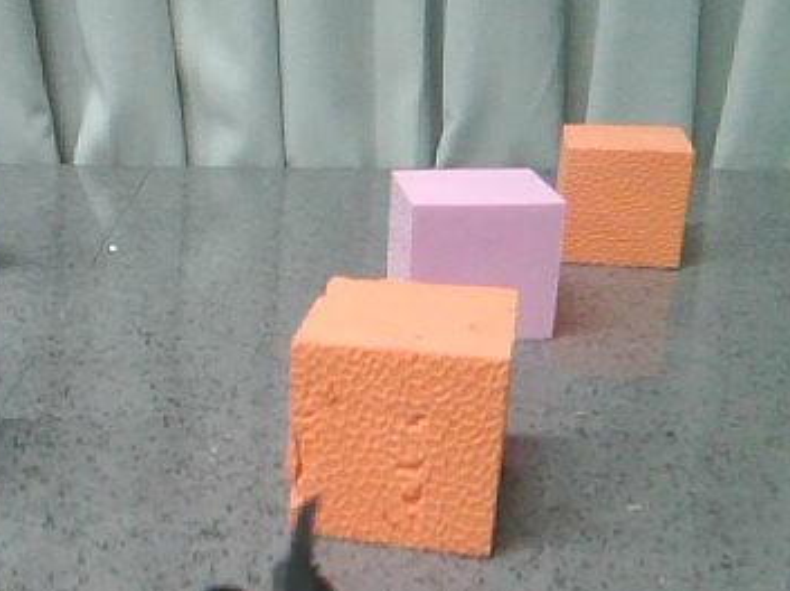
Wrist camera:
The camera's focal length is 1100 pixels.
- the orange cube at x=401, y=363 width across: 58 millimeters
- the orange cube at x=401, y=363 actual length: 82 millimeters
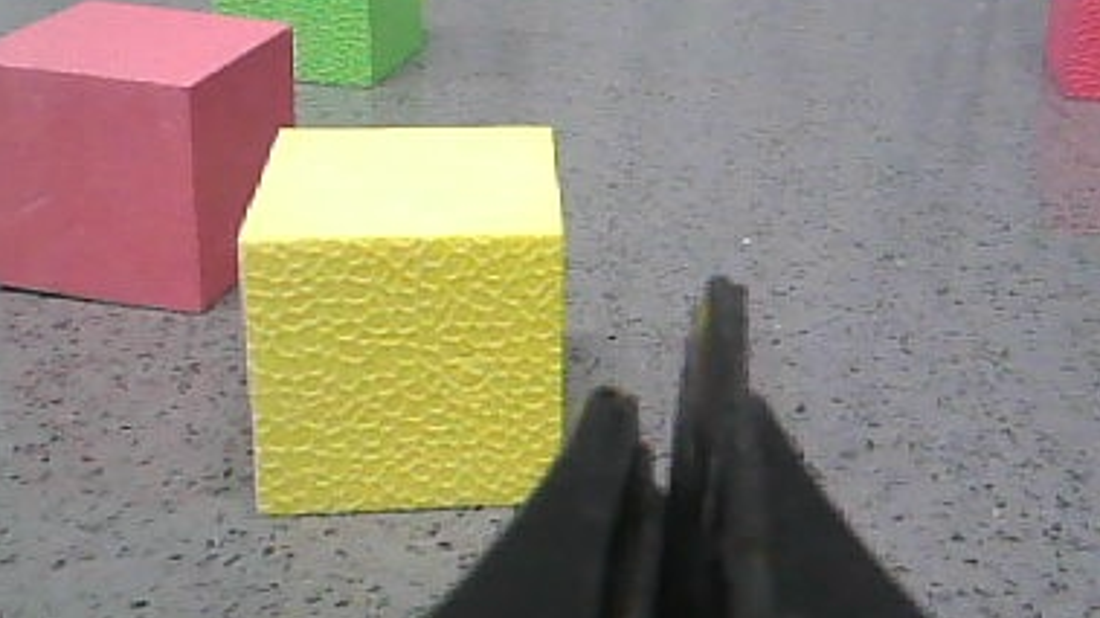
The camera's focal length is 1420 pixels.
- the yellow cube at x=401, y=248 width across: 59 millimeters
